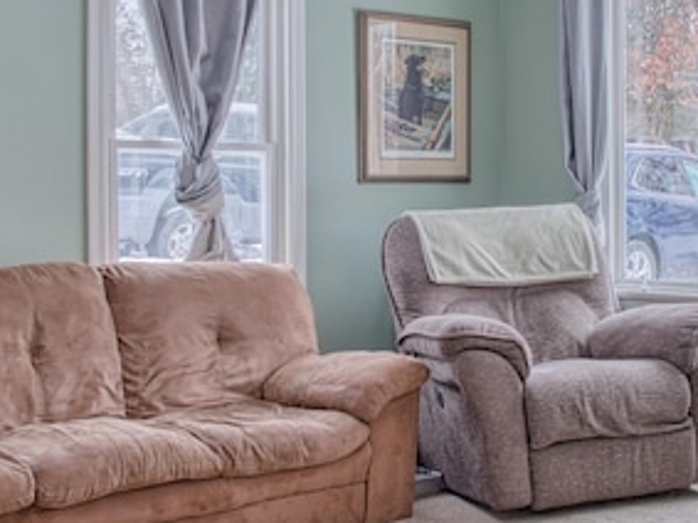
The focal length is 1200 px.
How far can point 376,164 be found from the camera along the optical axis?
207 inches

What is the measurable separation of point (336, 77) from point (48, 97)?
131cm

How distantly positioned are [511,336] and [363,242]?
134 centimetres

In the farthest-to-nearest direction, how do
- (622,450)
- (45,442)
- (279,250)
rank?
(279,250), (622,450), (45,442)

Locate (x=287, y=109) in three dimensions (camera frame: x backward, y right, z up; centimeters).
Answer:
(-494, -25, 63)

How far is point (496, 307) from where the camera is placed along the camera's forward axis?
472cm

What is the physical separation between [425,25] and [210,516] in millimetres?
2690

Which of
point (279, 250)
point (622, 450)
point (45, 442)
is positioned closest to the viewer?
point (45, 442)

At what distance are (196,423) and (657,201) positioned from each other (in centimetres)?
244

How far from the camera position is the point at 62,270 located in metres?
4.08

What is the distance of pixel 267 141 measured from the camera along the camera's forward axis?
194 inches

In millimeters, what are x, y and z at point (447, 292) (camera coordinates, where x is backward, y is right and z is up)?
(-4629, 383, -118)

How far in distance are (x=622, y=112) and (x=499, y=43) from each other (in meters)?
0.78

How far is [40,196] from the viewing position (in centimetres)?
431

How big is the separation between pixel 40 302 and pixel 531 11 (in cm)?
278

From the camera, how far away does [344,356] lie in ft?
13.8

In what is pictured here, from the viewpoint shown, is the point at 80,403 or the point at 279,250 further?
the point at 279,250

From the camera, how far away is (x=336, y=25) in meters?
5.10

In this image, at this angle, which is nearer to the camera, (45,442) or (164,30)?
(45,442)

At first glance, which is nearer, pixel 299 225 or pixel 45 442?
pixel 45 442

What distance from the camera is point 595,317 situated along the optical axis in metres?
4.82

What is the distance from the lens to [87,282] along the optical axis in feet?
13.4

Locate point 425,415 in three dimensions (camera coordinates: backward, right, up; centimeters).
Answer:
(-447, 29, -57)
